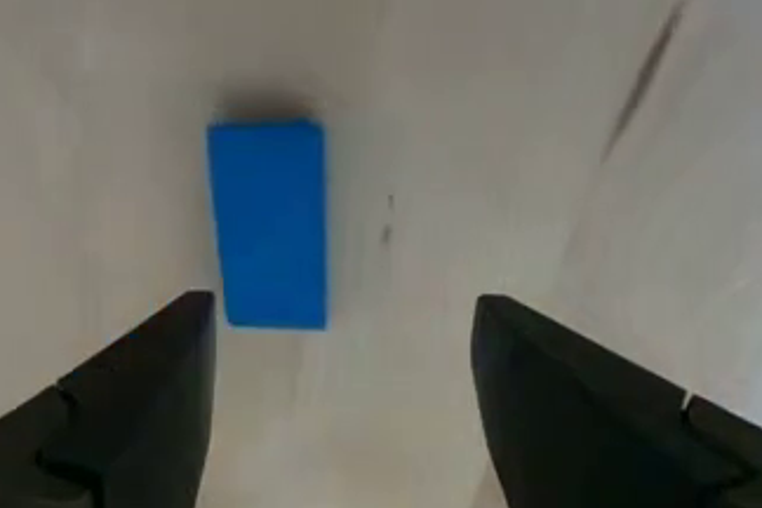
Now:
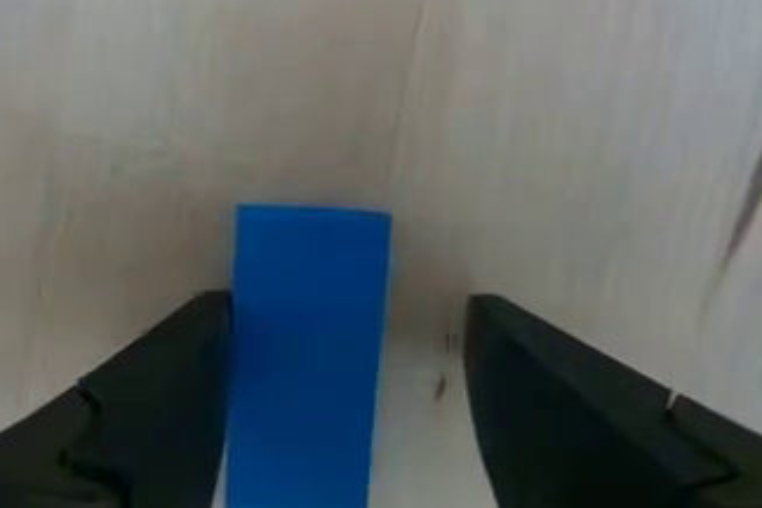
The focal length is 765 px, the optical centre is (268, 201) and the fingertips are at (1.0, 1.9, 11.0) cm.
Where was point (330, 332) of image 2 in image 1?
[289, 209]
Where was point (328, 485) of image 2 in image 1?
[300, 302]
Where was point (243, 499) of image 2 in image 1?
[242, 312]
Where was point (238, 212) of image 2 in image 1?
[208, 133]
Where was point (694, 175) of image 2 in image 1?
[589, 70]
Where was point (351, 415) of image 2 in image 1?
[309, 264]
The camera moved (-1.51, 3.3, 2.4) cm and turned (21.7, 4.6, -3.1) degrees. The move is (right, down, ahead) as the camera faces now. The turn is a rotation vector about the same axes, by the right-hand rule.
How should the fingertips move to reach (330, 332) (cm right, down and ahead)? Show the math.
Same point in image 1: (289, 209)
Lens distortion: small
With the camera's turn undone = (289, 209) rotated by (-21.7, -4.6, 3.1) degrees = (217, 514)
Shift in y = 514 − 332 = 182 px
Pixels from centre = 514 − 201 = 313 px
Depth = (focal length × move down − pixels from centre × move ahead) / shift = (765 × 3.3 − 313 × 2.4) / 182 = (2524.5 − 751.2) / 182 = 1773.3 / 182 = 9.7 cm
Right of the camera = (x − centre x) × depth / focal length = (330 − 268) × 9.7 / 765 = 0.8 cm
Down from the camera = (y − centre y) × depth / focal length = (332 − 201) × 9.7 / 765 = 1.7 cm
Offset = (right, down, depth) − fingertips = (0.8, 1.7, 9.7) − (1.0, 1.9, 11.0) = (-0.2, -0.2, -1.3) cm
Between the fingers? yes
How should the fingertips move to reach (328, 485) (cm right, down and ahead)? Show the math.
Same point in image 1: (300, 302)
Lens distortion: small
With the camera's turn undone = (300, 302) rotated by (-21.7, -4.6, 3.1) degrees = (223, 629)
Shift in y = 629 − 485 = 144 px
Pixels from centre = 629 − 201 = 428 px
Depth = (focal length × move down − pixels from centre × move ahead) / shift = (765 × 3.3 − 428 × 2.4) / 144 = (2524.5 − 1027.2) / 144 = 1497.3 / 144 = 10.4 cm
Right of the camera = (x − centre x) × depth / focal length = (328 − 268) × 10.4 / 765 = 0.8 cm
Down from the camera = (y − centre y) × depth / focal length = (485 − 201) × 10.4 / 765 = 3.9 cm
Offset = (right, down, depth) − fingertips = (0.8, 3.9, 10.4) − (1.0, 1.9, 11.0) = (-0.2, 2.0, -0.6) cm
Between the fingers? maybe
